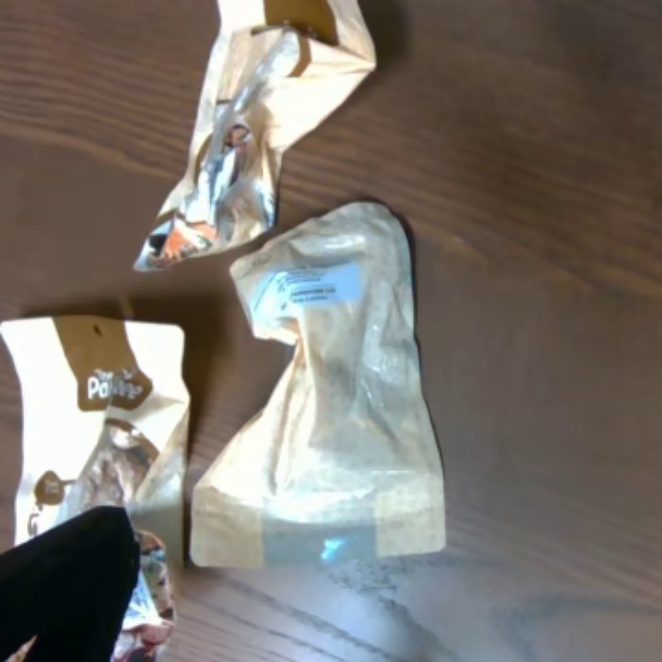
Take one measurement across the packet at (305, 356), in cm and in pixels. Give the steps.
Physical span ≈ 20.5 cm
Opposite edges: (297, 227), (320, 559)
Apparent span = √((320 - 297)² + (559 - 227)²) = 333 px
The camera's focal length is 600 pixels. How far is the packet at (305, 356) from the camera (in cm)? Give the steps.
Distance = focal length × physical span / apparent span = 600 × 20.5 / 333 = 36.9 cm
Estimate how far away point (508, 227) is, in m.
0.398
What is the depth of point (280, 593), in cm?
38.5
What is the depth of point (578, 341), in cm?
38.8
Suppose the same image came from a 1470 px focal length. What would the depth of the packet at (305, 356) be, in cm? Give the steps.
Distance = focal length × physical span / apparent span = 1470 × 20.5 / 333 = 90.5 cm
